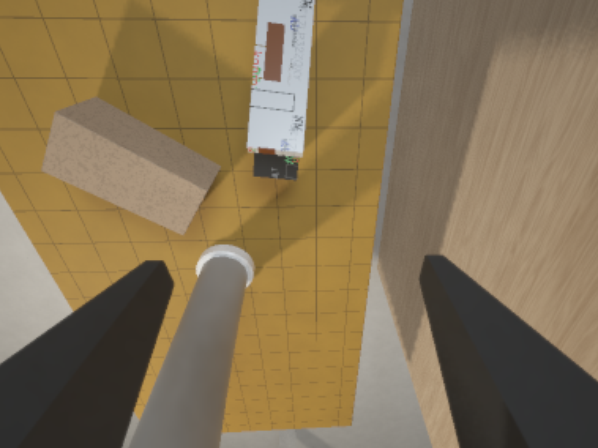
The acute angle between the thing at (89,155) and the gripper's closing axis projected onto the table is 36 degrees.
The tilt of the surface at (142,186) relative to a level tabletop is 0 degrees.
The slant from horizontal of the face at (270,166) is 0 degrees.
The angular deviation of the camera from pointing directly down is 32 degrees.
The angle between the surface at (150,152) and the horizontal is 89 degrees.
